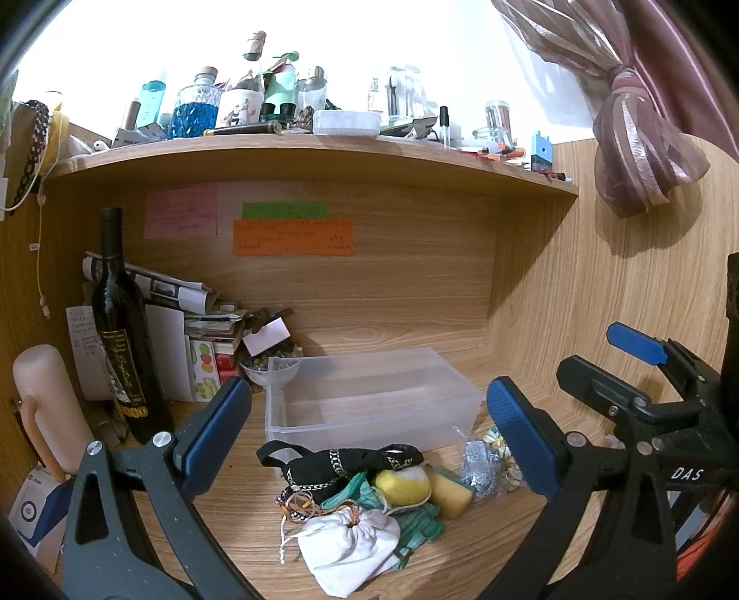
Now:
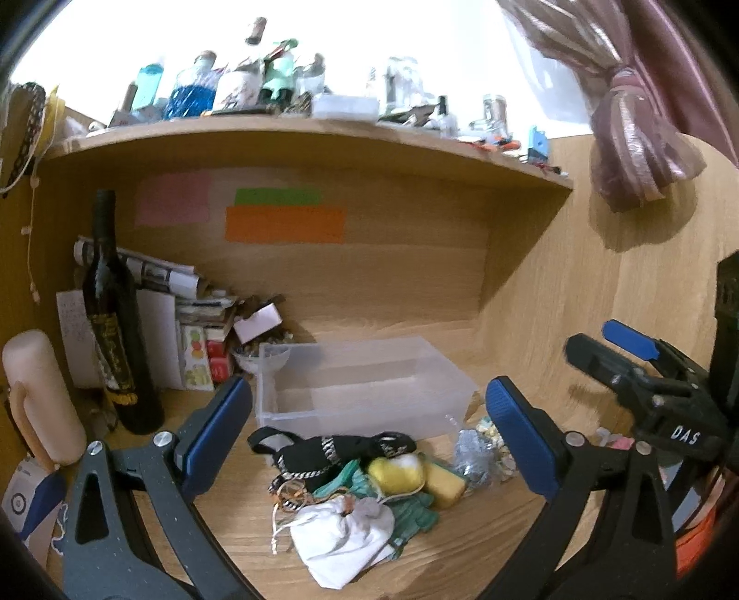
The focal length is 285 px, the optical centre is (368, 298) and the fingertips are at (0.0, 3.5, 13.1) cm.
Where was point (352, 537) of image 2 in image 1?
[358, 547]
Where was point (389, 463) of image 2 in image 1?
[396, 475]
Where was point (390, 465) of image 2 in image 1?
[397, 477]
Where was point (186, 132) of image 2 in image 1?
[189, 150]
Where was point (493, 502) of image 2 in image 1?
[500, 511]
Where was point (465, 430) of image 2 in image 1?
[472, 441]
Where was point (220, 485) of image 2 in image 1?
[228, 496]
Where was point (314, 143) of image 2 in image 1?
[317, 159]
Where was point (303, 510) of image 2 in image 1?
[311, 521]
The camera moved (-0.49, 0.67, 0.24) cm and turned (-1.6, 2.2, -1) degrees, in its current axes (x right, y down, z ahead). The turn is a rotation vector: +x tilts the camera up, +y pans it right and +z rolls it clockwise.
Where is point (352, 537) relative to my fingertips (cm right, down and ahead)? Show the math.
Same point in image 1: (358, 547)
Lens distortion: too large to triangulate
Depth by eye ≈ 15.5 cm
Right of the camera ≈ -1.2 cm
Down from the camera ≈ 17.8 cm
Offset = (right, down, depth) - fingertips = (-1.2, 17.8, 15.5) - (0.0, 3.5, 13.1) = (-1.2, 14.3, 2.4) cm
Would the fingertips close on that exact spot? no
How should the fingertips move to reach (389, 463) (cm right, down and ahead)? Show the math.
Same point in image 1: (396, 475)
Lens distortion: too large to triangulate
Depth by eye ≈ 21.4 cm
Right of the camera ≈ 1.8 cm
Down from the camera ≈ 14.2 cm
Offset = (right, down, depth) - fingertips = (1.8, 14.2, 21.4) - (0.0, 3.5, 13.1) = (1.8, 10.7, 8.3) cm
Would the fingertips close on that exact spot? no
